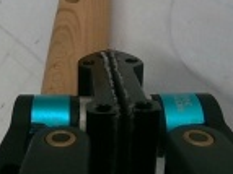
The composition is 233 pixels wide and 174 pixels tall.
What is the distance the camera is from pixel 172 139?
70 mm

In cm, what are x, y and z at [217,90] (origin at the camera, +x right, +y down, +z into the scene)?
(2.9, 0.1, 10.7)

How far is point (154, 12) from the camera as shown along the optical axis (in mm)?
124

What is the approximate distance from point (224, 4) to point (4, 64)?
0.315 feet

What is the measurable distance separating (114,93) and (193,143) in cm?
2.1

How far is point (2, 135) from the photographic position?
14.5cm

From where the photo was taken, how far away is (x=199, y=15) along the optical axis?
0.115 m

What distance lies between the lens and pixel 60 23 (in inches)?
4.43

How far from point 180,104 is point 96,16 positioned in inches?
1.75

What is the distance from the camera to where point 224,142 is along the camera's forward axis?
0.229 ft

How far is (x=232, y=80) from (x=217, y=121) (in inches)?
1.20

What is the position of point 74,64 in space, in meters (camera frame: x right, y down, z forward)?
(-0.013, -0.007, 0.104)

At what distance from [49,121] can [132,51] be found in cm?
5.3

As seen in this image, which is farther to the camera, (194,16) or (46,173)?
(194,16)

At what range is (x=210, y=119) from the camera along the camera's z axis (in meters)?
0.079

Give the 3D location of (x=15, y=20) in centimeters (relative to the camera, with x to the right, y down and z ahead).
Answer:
(-4.7, -3.1, 16.0)

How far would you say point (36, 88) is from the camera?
14.3cm

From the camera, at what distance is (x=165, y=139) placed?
0.076 metres

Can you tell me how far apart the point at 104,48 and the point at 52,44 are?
0.67 inches
